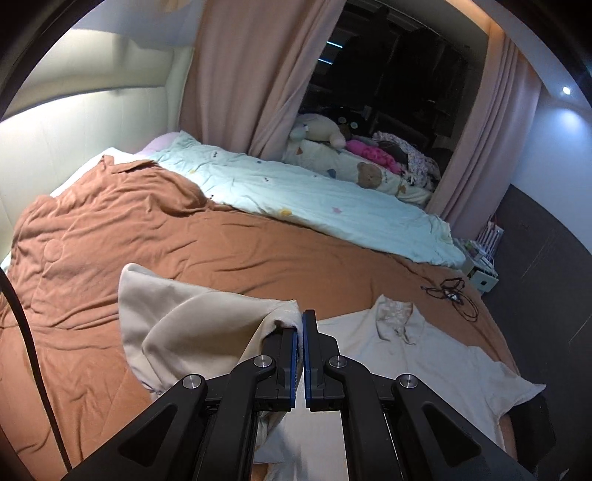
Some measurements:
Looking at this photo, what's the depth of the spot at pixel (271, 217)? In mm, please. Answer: 704 mm
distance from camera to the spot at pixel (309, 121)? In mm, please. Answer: 1089 mm
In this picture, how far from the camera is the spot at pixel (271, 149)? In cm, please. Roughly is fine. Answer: 108 cm
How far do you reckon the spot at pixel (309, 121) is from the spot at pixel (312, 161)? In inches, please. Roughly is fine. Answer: 9 in
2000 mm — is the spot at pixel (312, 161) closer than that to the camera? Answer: yes
